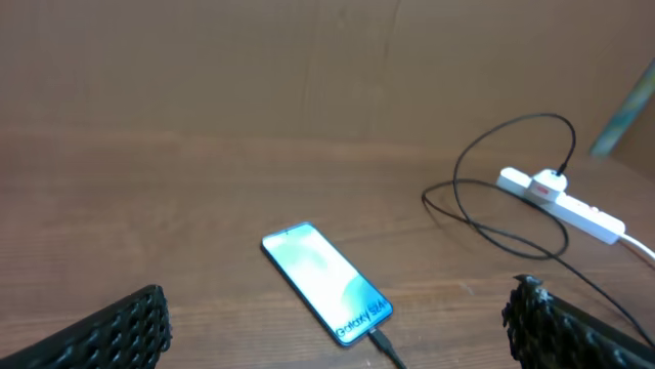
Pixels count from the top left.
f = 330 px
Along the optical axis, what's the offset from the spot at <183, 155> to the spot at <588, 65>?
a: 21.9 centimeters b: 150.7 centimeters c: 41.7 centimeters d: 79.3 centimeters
a
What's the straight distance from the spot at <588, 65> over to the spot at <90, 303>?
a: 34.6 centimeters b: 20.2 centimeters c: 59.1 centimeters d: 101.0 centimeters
d
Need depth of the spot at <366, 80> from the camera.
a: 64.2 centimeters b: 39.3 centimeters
a
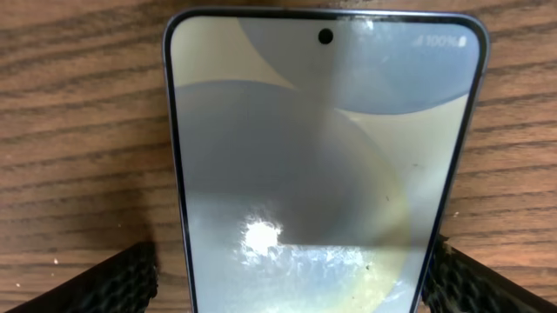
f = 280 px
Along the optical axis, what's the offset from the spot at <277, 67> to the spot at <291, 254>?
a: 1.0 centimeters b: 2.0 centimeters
b
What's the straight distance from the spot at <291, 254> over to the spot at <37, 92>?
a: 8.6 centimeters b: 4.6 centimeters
a
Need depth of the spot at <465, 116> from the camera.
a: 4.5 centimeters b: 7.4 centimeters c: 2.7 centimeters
b
